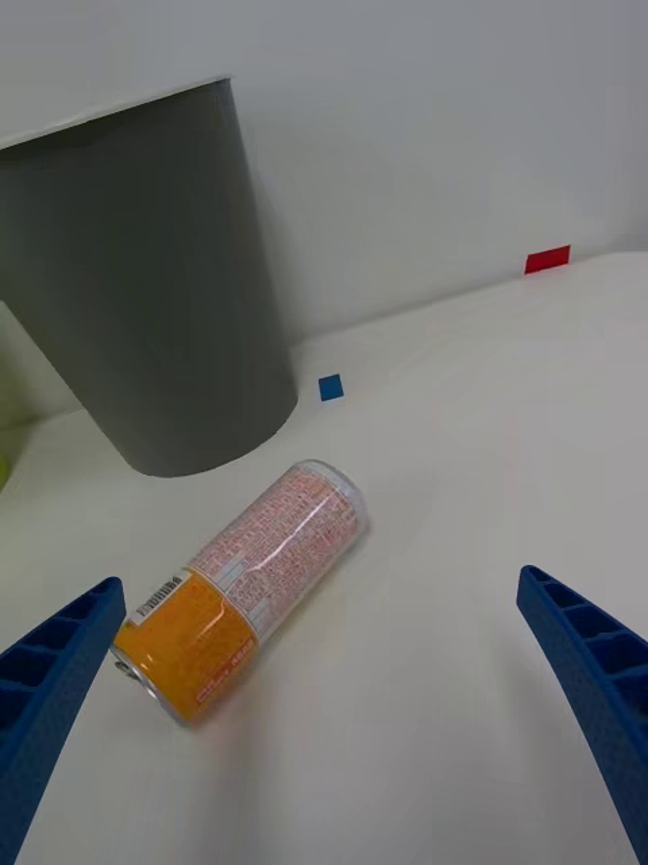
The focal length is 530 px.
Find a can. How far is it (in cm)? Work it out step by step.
Location: (245, 588)
Opposite edges: (147, 689), (341, 473)
Size in the image = √((341 - 147)² + (689 - 473)²) = 290 px
Real size ≈ 13.2 cm
Depth = focal length × real size / size in the image = 530 × 13.2 / 290 = 24.1 cm
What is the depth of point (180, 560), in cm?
32.4
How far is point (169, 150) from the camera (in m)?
0.275
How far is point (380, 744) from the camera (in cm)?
21.1
